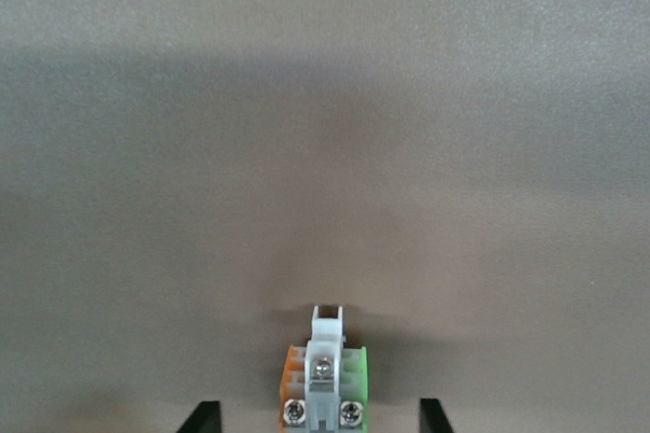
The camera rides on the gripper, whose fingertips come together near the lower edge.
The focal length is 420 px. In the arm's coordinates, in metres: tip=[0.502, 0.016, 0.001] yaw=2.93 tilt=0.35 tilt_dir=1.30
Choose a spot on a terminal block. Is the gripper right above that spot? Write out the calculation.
Terminal block: at (324, 388)
Spot straight below the gripper: (321, 415)
Error right in the image ≈ 0.003 m
Error up in the image ≈ 0.032 m
Image right, in the arm's axes = (cos(yaw), sin(yaw)) = (cos(2.93), sin(2.93)) = (-0.978, 0.210)
Image up, in the arm's axes = (-sin(yaw), cos(yaw)) = (-0.210, -0.978)
Move = error right × image right + error up × image up = 0.003 × (-0.978, 0.210) + 0.032 × (-0.210, -0.978) = (-0.010, -0.031) m
Goal = tip + move = (0.502, 0.016) + (-0.010, -0.031) = (0.492, -0.015) m
Distance to move = √((-0.010)² + (-0.031)²) = 0.033 m
Lined up (within 0.02 m)? 0.033 ≥ 0.02, so no
